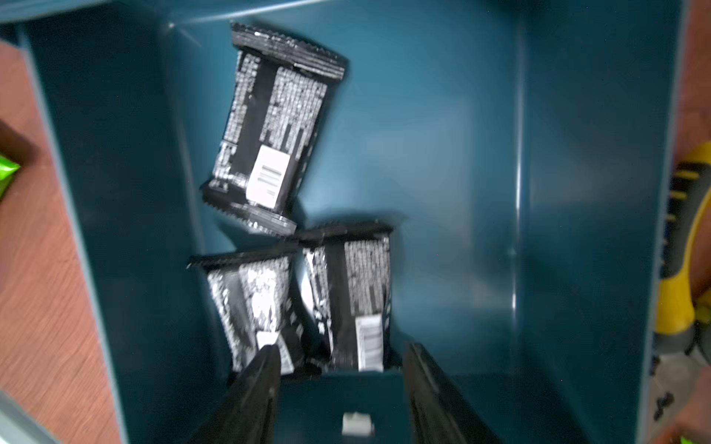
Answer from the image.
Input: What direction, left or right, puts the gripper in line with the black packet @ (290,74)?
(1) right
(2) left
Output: 2
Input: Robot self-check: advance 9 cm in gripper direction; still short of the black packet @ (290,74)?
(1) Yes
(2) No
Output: 2
